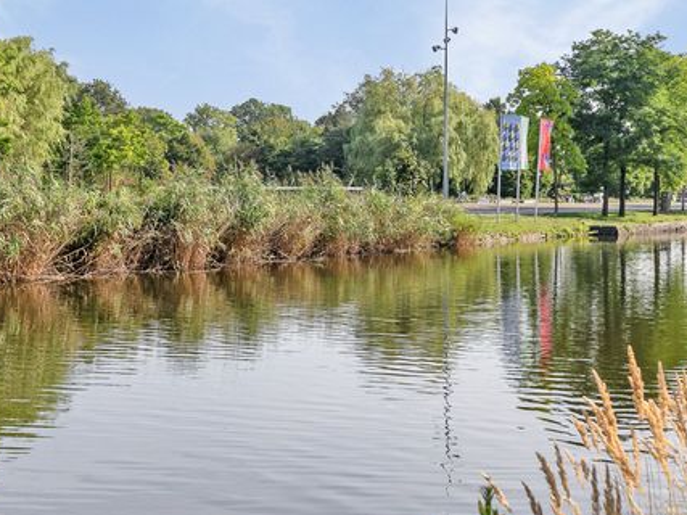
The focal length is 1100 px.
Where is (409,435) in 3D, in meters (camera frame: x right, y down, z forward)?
(0.68, 1.84, 11.39)

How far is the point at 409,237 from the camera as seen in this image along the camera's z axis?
145 ft

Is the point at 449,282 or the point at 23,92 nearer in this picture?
the point at 449,282

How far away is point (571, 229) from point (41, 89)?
29.8m

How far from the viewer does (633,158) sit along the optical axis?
6693 cm

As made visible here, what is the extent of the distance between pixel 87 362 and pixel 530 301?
12845 mm

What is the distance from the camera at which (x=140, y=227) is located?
3240 cm

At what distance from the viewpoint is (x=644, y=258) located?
143 feet

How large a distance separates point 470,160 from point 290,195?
1413 inches

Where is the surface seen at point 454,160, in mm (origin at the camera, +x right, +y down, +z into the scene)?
(7188, -6303, 70829)

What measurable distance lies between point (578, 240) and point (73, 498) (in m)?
49.4

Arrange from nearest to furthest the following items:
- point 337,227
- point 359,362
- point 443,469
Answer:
point 443,469, point 359,362, point 337,227

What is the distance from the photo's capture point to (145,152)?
261 ft

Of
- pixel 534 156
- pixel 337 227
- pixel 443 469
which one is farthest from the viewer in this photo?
pixel 534 156

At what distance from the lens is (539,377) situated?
15.4 metres

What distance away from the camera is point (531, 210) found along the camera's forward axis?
247ft

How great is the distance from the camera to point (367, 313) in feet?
75.7

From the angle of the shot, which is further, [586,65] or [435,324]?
[586,65]

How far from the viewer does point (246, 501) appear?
8893mm

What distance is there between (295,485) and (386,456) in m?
1.34

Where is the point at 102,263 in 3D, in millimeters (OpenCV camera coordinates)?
(-6871, 159, 31192)

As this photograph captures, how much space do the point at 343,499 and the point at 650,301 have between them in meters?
19.0

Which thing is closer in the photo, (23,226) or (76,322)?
(76,322)
